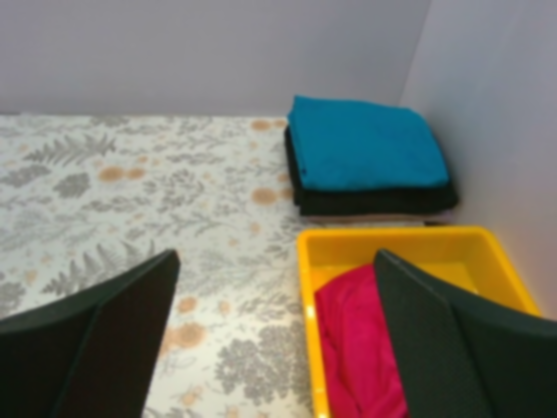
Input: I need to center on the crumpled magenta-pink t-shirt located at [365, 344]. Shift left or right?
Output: right
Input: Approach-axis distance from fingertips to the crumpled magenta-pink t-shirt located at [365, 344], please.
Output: approximately 4.1 centimetres
